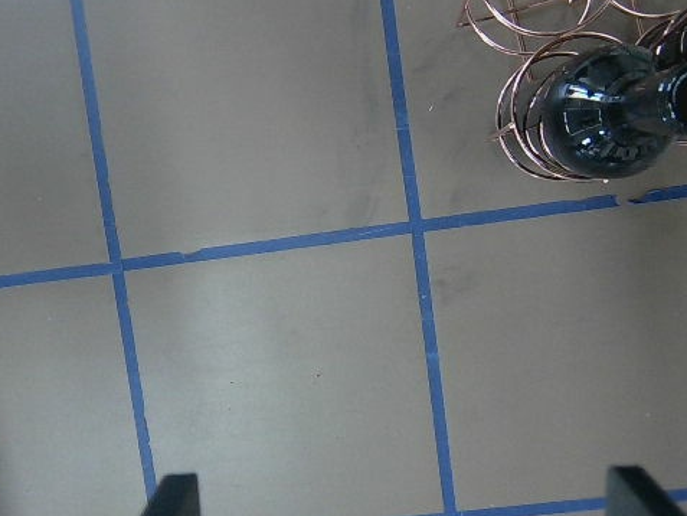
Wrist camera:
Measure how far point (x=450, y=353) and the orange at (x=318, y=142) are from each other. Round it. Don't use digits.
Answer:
Not in view.
Is a bottle visible? (yes/no)
Answer:
Yes.
